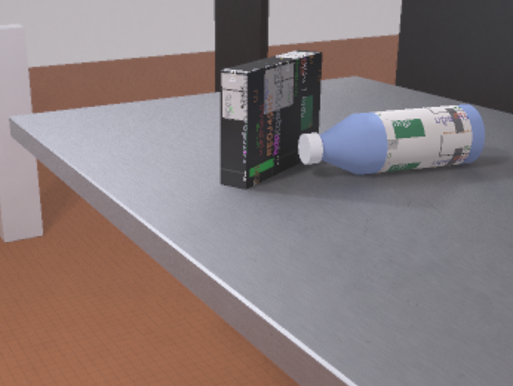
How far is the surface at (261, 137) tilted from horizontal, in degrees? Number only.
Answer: 90
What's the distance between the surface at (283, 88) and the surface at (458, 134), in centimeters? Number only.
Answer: 18.2
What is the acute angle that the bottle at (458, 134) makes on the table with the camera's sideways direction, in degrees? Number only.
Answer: 21
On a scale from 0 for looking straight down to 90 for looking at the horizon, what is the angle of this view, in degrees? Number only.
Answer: 71
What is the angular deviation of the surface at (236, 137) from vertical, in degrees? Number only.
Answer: 0
